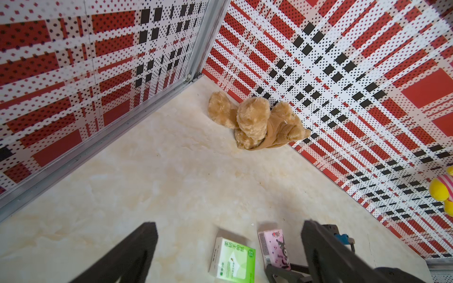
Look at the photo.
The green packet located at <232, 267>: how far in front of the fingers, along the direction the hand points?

Around 3.3 inches to go.

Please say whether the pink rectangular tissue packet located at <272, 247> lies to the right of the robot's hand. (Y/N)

Y

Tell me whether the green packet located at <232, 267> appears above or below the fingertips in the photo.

The green packet located at <232, 267> appears below the fingertips in the photo.

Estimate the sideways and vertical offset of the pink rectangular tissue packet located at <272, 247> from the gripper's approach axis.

The alignment correction needed for the pink rectangular tissue packet located at <272, 247> in the gripper's own frame is 3.5 inches to the right and 9.3 inches down.

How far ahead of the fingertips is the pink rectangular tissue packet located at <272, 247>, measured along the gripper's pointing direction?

The pink rectangular tissue packet located at <272, 247> is 5.1 inches ahead.

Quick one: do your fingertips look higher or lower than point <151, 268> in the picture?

The fingertips are higher in the picture.

